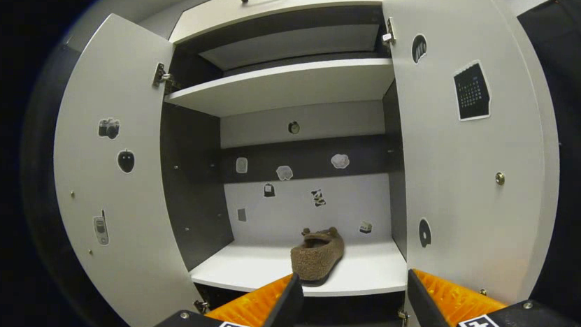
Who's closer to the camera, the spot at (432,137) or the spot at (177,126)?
the spot at (432,137)
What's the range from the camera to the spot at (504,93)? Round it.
around 7 centimeters
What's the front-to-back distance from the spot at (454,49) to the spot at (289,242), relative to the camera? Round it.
around 52 centimeters
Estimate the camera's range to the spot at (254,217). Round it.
around 68 centimeters
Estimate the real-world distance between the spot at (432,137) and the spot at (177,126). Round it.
around 54 centimeters
